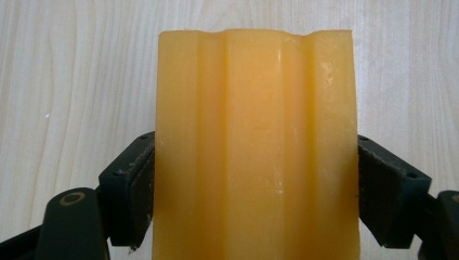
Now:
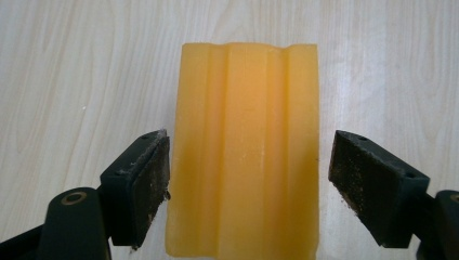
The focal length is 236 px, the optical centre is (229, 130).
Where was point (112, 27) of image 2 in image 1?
[72, 12]
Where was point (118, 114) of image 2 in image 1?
[90, 121]
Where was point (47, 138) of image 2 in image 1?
[3, 155]
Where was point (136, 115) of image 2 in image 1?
[113, 121]
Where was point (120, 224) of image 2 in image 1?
on the gripper
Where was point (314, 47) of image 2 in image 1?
[348, 33]
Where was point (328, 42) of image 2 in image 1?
[340, 21]
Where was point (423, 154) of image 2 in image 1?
[456, 151]
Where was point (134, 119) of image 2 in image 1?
[111, 127]
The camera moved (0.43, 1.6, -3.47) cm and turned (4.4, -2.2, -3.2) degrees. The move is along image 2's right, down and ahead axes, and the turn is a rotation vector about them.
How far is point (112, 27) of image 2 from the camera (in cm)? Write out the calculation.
Same point in image 1: (72, 12)
Lens distortion: small
Corrected for the turn = (72, 12) rotated by (-4.4, 2.2, 3.2) degrees = (96, 29)
Disparity in x = 96 - 112 = -16 px
Pixels from centre = 96 - 229 = -133 px
Depth = (focal length × move right - pixels from centre × move ahead) / disparity = (236 × 0.43 - (-133) × (-3.47)) / (-16) = (101.48 - 461.51) / (-16) = -360.03 / (-16) = 22.5 cm
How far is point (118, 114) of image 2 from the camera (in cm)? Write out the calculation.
Same point in image 1: (90, 121)
Lens distortion: small
Corrected for the turn = (90, 121) rotated by (-4.4, 2.2, 3.2) degrees = (102, 132)
Disparity in y = 132 - 114 = 18 px
Pixels from centre = 132 - 130 = 2 px
Depth = (focal length × move down - pixels from centre × move ahead) / disparity = (236 × 1.6 - 2 × (-3.47)) / 18 = (377.6 - (-6.94)) / 18 = 384.54 / 18 = 21.4 cm
